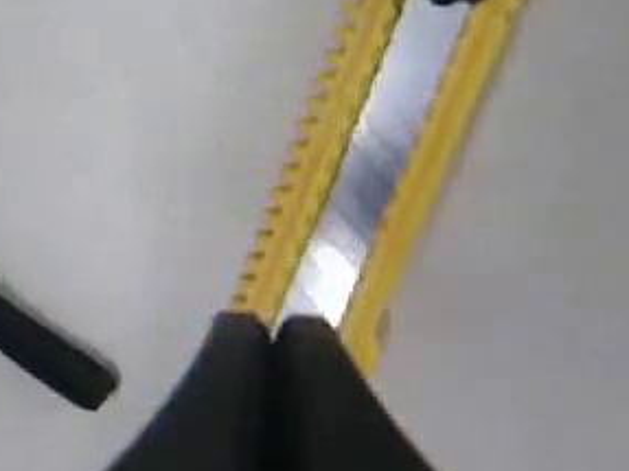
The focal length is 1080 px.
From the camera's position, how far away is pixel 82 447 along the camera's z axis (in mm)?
197

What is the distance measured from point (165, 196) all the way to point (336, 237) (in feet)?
0.101

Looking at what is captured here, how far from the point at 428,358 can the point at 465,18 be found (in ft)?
0.186

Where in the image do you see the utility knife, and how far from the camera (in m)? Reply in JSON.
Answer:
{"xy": [467, 14], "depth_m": 0.166}

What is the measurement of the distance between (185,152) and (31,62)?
0.031m

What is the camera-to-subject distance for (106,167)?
185mm

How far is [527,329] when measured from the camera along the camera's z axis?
18.1cm

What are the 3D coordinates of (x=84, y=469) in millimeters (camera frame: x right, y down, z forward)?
(-41, 42, 197)

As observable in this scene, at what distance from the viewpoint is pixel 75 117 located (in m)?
0.184

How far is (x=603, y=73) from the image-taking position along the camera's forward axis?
170 millimetres

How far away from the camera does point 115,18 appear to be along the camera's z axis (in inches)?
7.07

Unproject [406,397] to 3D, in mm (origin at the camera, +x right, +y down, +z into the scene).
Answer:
(15, 27, 186)

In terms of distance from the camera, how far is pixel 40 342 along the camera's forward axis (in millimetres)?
189

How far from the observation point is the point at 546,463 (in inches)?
7.29
